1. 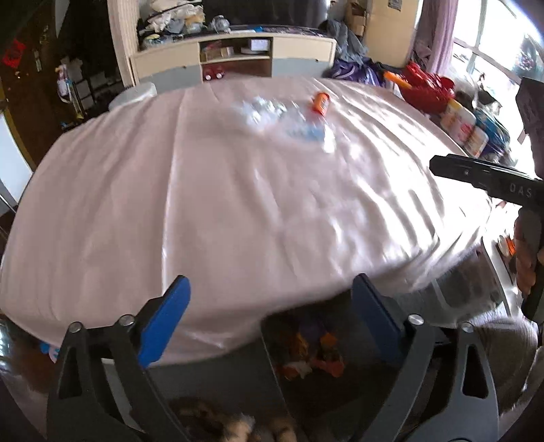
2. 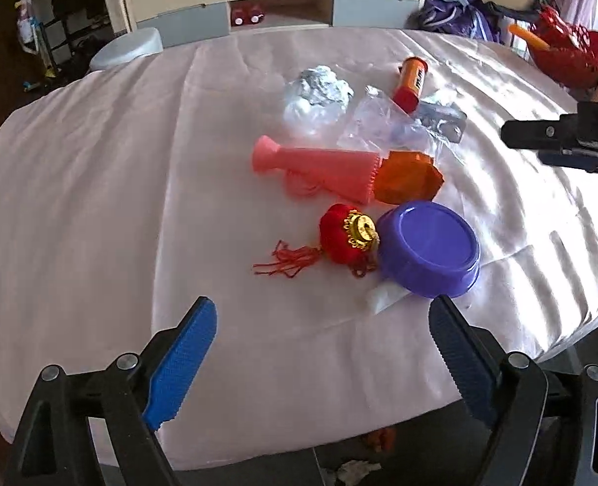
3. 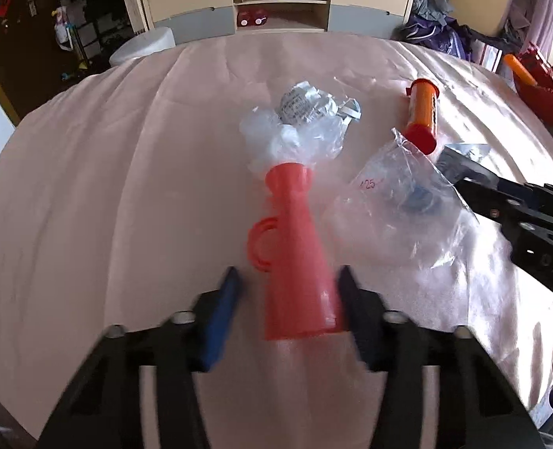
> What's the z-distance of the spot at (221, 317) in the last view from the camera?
8.5 cm.
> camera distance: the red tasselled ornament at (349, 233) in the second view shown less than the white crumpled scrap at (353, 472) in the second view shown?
Yep.
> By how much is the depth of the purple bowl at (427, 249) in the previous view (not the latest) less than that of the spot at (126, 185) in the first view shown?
5.7 cm.
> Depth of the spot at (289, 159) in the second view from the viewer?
20.8 cm.
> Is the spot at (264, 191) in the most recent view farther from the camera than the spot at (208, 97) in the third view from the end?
Nope.
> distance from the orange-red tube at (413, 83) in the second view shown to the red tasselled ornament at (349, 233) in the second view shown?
20.5 cm.
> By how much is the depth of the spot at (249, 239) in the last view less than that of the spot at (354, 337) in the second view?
3.0 cm.
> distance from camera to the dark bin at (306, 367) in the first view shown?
40.3 cm.
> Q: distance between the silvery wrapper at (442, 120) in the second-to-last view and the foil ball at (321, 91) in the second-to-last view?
11.4 cm.
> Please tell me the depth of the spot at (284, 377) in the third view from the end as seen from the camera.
38.4 cm.
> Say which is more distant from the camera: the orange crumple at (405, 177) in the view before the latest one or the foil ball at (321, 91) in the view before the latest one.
The foil ball.
